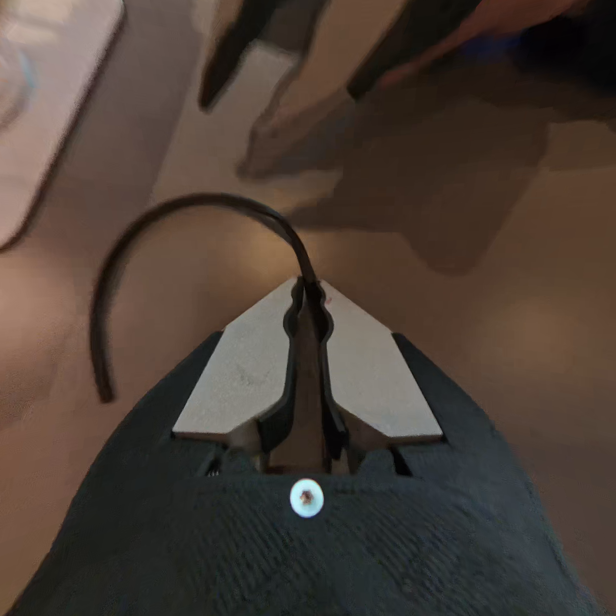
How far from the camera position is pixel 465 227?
0.17 meters

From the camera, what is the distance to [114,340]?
17.5cm

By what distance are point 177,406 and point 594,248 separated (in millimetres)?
224

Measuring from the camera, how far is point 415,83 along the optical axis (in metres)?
0.18

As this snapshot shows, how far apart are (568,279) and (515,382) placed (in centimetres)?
6.7

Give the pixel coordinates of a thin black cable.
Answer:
[134,234]

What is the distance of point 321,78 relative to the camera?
0.357ft

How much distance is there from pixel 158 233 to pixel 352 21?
0.15 metres

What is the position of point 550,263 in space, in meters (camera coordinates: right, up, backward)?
(0.140, 0.026, -0.158)

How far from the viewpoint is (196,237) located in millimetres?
180

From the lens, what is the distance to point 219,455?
6.1cm

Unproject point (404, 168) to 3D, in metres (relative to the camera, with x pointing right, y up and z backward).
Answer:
(0.061, 0.089, -0.174)

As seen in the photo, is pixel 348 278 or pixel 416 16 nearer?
pixel 416 16

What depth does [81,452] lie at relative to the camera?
166 millimetres

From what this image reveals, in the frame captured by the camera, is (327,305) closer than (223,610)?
No

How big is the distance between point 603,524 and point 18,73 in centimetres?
45.7

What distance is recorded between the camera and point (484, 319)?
6.20 inches
